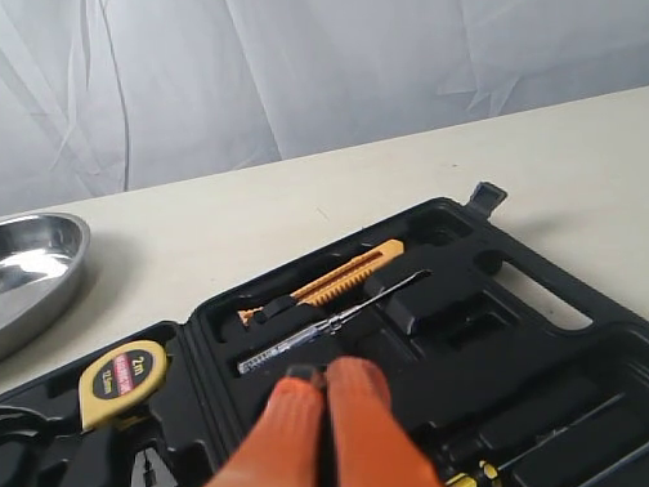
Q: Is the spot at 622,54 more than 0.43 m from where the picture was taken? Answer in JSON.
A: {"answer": true}
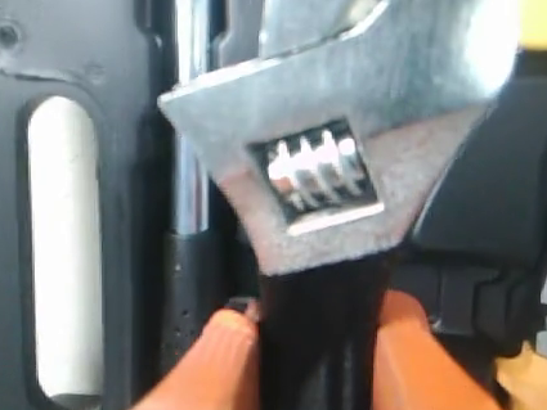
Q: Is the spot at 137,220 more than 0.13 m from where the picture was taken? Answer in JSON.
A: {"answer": true}
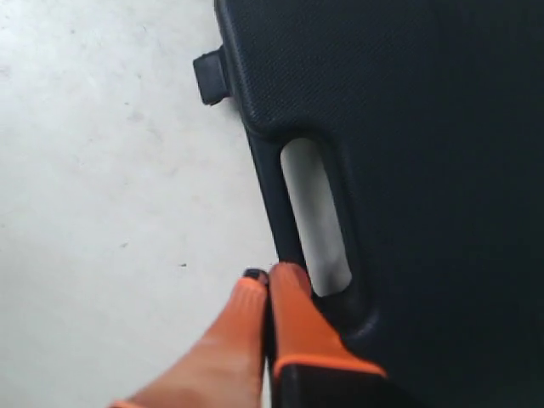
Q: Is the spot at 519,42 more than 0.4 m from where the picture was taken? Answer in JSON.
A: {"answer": false}
